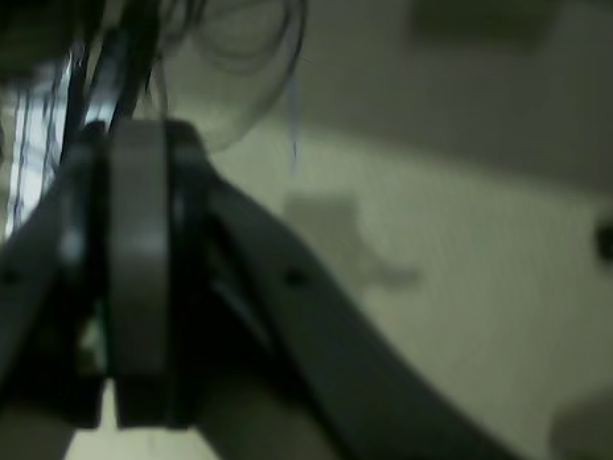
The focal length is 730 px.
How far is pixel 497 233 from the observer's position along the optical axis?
843mm

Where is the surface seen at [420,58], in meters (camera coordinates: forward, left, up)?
(0.775, -0.111, 0.176)

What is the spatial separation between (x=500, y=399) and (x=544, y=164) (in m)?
0.280

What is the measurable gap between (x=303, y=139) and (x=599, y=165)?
30.4 centimetres

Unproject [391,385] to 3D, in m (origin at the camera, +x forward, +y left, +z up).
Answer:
(0.071, -0.007, -0.014)

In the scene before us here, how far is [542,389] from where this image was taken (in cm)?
91.2

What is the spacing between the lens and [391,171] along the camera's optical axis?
2.660 feet

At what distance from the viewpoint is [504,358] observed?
2.935 ft

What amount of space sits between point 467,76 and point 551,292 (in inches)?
10.26

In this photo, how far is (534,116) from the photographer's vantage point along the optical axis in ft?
2.646

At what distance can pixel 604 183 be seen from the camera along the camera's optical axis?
83.5 centimetres

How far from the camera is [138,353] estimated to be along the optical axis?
93 mm

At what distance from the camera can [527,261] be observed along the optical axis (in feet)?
2.811

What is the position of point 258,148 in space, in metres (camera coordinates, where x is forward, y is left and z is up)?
(0.786, 0.055, 0.088)

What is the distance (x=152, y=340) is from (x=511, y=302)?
816 millimetres

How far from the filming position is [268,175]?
79.5cm
